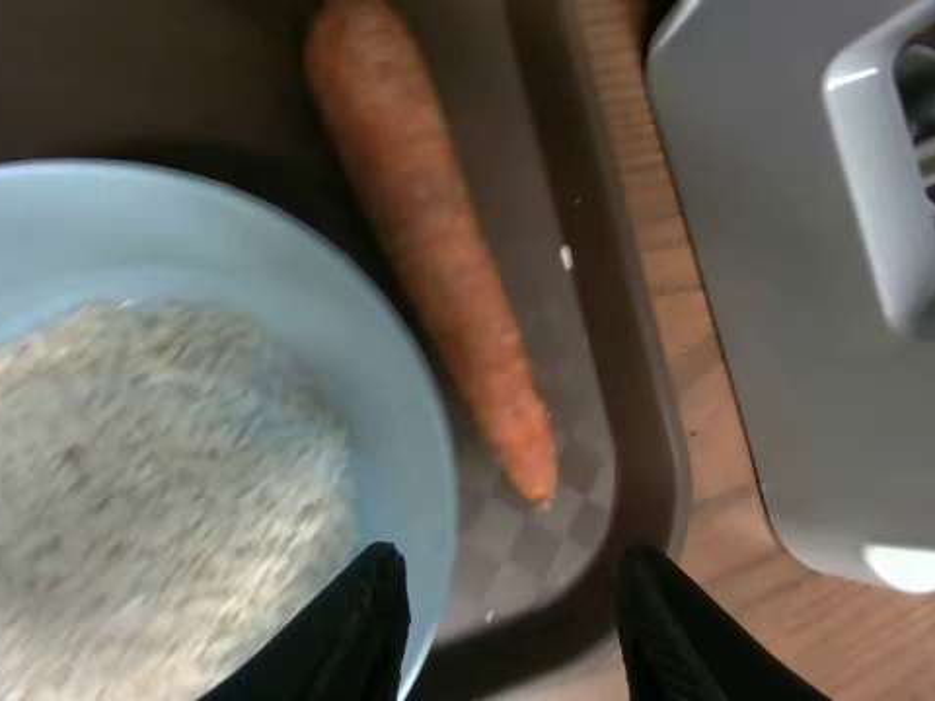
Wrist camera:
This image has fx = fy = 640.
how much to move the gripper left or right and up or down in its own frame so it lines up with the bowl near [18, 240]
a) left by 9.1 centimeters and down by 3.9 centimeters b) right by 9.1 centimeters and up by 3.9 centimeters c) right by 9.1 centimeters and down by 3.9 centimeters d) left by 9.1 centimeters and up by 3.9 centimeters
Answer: d) left by 9.1 centimeters and up by 3.9 centimeters
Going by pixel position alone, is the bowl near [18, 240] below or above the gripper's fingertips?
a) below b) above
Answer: b) above
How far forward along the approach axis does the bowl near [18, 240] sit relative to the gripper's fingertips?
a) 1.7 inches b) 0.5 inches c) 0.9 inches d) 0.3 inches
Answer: a) 1.7 inches
